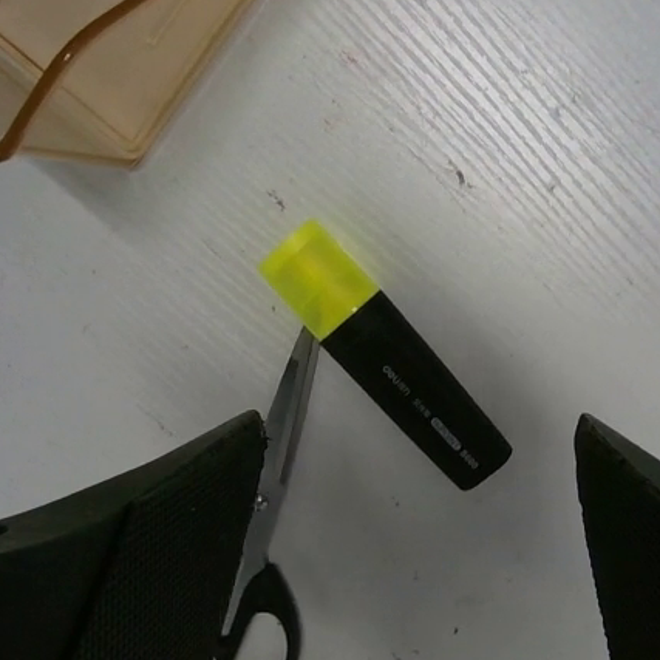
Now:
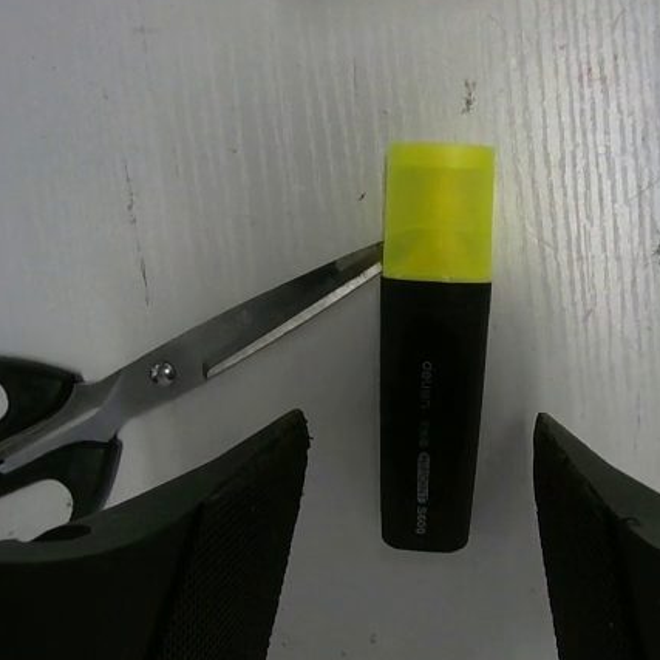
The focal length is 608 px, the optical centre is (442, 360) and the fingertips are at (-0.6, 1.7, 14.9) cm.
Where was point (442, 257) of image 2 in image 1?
[339, 299]
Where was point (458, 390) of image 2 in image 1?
[420, 367]
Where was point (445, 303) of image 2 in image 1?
[365, 324]
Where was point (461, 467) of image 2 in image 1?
[464, 409]
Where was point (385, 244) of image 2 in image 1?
[304, 322]
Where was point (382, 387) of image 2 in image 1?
[378, 402]
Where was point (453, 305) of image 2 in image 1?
[369, 321]
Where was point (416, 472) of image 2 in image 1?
[439, 433]
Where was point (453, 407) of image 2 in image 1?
[426, 379]
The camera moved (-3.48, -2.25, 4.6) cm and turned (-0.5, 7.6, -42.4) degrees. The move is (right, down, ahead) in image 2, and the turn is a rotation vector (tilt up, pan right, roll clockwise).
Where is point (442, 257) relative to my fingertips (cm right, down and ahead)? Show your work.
Match in image 1: (339, 299)
Lens distortion: small
Corrected for the turn = (339, 299) rotated by (0.5, -7.6, 42.4) degrees = (334, 209)
Shift in x = 334 - 442 = -108 px
Pixels from centre = 334 - 442 = -108 px
Depth = (focal length * move right - pixels from centre * move ahead) / shift = (608 * (-3.48) - (-108) * 4.6) / (-108) = (-2115.84 - (-496.8)) / (-108) = -1619.04 / (-108) = 15.0 cm
Right of the camera = (x - centre x) * depth / focal length = (442 - 442) * 15.0 / 608 = 0.0 cm
Down from the camera = (y - centre y) * depth / focal length = (257 - 360) * 15.0 / 608 = -2.5 cm
From the fingertips = (right, down, depth) - fingertips = (0.0, -2.5, 15.0) - (-0.6, 1.7, 14.9) = (0.6, -4.2, 0.1) cm
If I closed now, would that point be between the fingertips? no
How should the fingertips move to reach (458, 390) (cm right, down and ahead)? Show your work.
Match in image 1: (420, 367)
Lens distortion: small
Corrected for the turn = (420, 367) rotated by (0.5, -7.6, 42.4) degrees = (349, 317)
Shift in x = 349 - 458 = -109 px
Pixels from centre = 349 - 442 = -93 px
Depth = (focal length * move right - pixels from centre * move ahead) / shift = (608 * (-3.48) - (-93) * 4.6) / (-109) = (-2115.84 - (-427.8)) / (-109) = -1688.04 / (-109) = 15.5 cm
Right of the camera = (x - centre x) * depth / focal length = (458 - 442) * 15.5 / 608 = 0.4 cm
Down from the camera = (y - centre y) * depth / focal length = (390 - 360) * 15.5 / 608 = 0.8 cm
From the fingertips = (right, down, depth) - fingertips = (0.4, 0.8, 15.5) - (-0.6, 1.7, 14.9) = (1.0, -0.9, 0.6) cm
If I closed now, would that point be between the fingertips? maybe
